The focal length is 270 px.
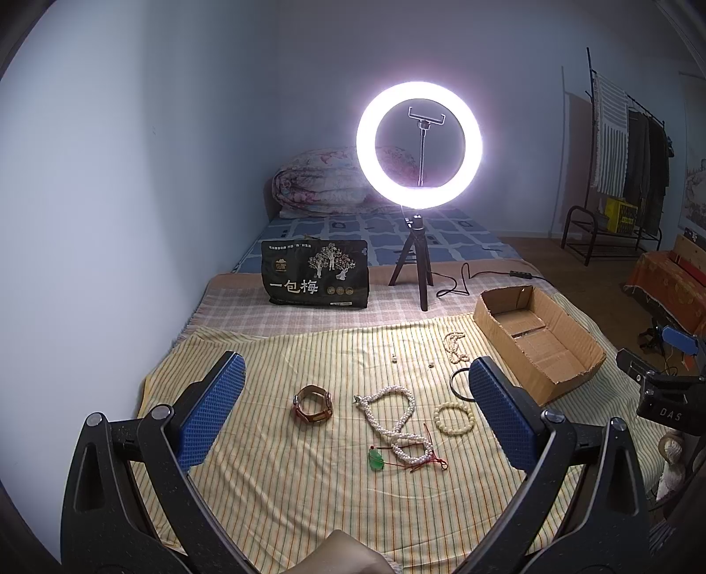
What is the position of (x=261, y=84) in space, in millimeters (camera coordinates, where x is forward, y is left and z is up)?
(1006, 440, 929)

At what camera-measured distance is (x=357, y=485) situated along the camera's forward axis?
0.859ft

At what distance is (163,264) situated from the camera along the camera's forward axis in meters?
0.46

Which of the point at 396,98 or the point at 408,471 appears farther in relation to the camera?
the point at 396,98

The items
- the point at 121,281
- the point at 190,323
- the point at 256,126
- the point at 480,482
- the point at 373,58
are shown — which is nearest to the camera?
the point at 480,482

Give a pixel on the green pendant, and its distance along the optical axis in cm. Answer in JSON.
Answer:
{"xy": [375, 459], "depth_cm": 29.1}

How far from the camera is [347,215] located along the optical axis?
4.254ft

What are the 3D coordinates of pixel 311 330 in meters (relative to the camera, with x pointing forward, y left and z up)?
(0.529, 0.084, -0.104)

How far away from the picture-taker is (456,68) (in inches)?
52.60

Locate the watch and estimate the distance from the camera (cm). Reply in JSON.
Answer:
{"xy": [313, 404], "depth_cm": 37.5}

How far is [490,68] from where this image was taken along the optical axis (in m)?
1.31

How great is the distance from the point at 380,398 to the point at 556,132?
238.1 cm

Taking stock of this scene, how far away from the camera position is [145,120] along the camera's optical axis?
34.0 cm

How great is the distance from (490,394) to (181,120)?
72.9cm

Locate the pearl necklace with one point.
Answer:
(396,420)

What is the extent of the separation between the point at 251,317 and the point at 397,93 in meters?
0.54

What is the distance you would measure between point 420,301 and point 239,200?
0.72 metres

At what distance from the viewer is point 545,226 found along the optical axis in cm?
190.4

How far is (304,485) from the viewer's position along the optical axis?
259mm
